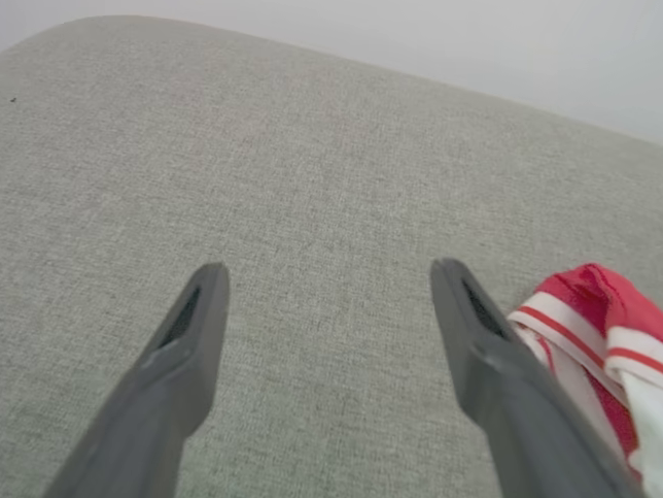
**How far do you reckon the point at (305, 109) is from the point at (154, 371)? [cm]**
26.9 cm

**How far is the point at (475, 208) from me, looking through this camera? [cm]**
27.0 cm

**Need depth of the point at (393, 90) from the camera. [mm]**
379 mm

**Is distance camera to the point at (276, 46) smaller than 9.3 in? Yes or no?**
no

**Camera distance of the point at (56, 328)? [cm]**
18.8 cm

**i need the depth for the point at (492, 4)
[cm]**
49.7 cm

